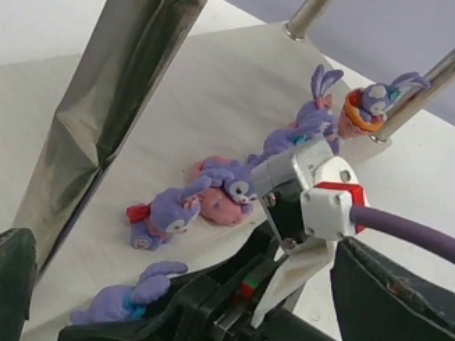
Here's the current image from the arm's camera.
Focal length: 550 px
To center the gripper on the purple bunny at <117, 302>, go left or right?
Left.
Distance the end effector must still advance to draw even with the purple bunny at <117, 302>? Roughly is fine.
Approximately 6 centimetres.
